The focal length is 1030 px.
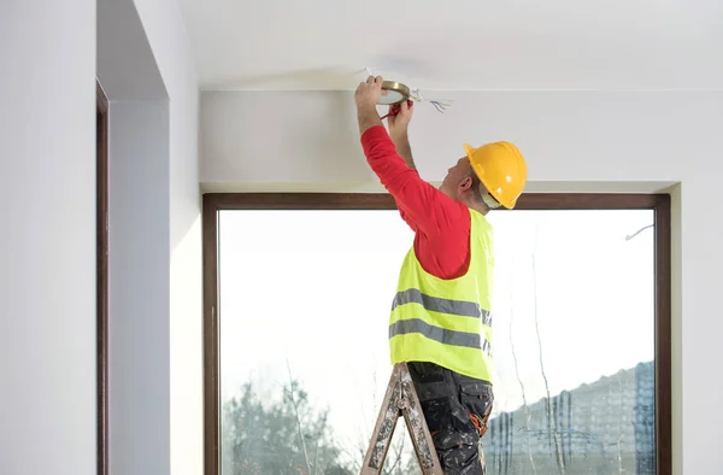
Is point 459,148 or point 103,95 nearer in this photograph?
point 103,95

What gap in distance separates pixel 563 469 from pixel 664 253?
37.3 inches

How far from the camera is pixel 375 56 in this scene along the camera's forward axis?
11.3 ft

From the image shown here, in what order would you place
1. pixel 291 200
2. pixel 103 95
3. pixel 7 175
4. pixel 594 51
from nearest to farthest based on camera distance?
pixel 7 175 → pixel 103 95 → pixel 594 51 → pixel 291 200

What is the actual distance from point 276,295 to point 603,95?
147cm

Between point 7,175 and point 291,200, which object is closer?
point 7,175

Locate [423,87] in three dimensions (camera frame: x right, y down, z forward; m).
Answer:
(0.23, -0.56, 3.81)

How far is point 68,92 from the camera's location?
137 cm

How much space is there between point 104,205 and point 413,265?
0.97m

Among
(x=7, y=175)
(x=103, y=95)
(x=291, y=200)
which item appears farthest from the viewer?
(x=291, y=200)

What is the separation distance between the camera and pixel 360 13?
9.88 feet

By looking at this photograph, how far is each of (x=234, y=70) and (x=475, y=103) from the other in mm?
913

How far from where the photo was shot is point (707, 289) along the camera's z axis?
3.88m

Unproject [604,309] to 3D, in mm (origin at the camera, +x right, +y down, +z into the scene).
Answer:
(973, 287, 4117)

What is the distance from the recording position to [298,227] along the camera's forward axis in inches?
159

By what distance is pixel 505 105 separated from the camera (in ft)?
12.6

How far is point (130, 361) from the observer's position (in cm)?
265

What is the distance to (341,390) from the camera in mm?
4027

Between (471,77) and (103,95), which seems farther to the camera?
(471,77)

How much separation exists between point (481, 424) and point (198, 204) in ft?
4.44

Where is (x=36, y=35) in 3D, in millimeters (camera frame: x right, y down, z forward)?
(-373, -232, 1179)

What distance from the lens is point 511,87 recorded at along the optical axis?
3.81 meters

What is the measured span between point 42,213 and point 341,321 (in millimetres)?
2878
